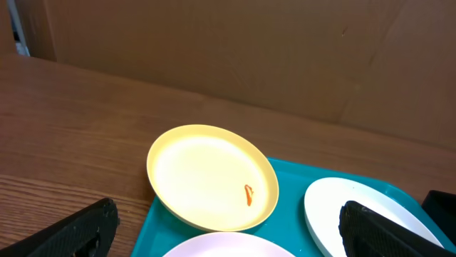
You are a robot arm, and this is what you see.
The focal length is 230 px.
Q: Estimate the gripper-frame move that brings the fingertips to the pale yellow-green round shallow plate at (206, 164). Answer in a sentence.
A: The gripper should go 33 millimetres to the left, 129 millimetres down and 220 millimetres forward.
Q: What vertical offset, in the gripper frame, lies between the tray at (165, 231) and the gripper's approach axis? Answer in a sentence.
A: I'd say 144 millimetres down.
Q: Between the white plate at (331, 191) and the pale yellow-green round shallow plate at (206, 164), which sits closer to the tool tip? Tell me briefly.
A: Looks like the pale yellow-green round shallow plate.
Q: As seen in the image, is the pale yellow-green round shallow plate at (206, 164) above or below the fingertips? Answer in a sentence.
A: In the image, the pale yellow-green round shallow plate at (206, 164) is above the fingertips.
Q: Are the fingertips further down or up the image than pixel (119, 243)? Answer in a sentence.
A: The fingertips are further up in the image.
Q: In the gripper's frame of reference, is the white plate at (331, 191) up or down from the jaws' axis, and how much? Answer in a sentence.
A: In the gripper's own frame, the vertical correction needed to align with the white plate at (331, 191) is 176 millimetres down.
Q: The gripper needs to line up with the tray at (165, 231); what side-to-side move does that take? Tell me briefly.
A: Estimate: 70 millimetres to the left.
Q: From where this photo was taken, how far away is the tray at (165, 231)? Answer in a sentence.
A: It's 258 millimetres away.
